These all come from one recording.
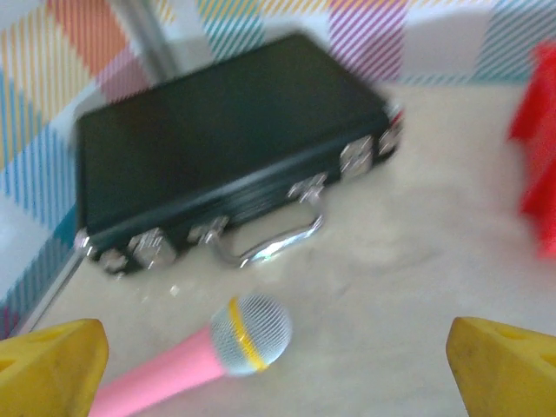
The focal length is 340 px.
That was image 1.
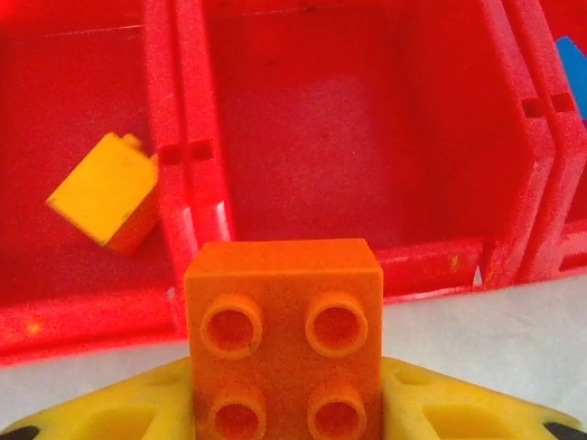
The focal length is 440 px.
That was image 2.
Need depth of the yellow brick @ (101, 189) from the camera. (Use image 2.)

~0.177 metres

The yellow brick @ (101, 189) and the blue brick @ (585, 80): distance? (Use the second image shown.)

~0.221 metres

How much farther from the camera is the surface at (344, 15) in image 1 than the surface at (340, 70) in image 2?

0.169 metres

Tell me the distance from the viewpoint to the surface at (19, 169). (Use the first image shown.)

~0.345 metres

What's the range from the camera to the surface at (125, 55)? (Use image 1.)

~0.463 metres

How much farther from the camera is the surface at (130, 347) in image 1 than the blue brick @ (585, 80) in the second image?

0.071 metres

